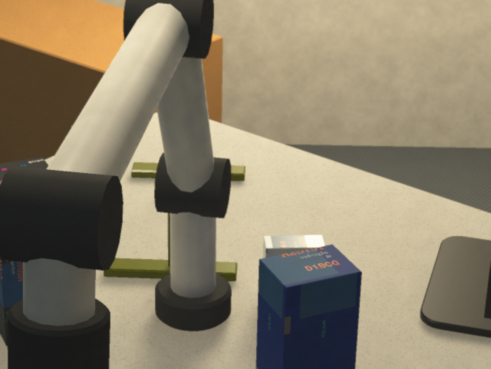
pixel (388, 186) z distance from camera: 1.7 metres
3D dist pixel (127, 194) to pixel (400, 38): 2.5 metres
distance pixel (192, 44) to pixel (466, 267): 0.5 metres
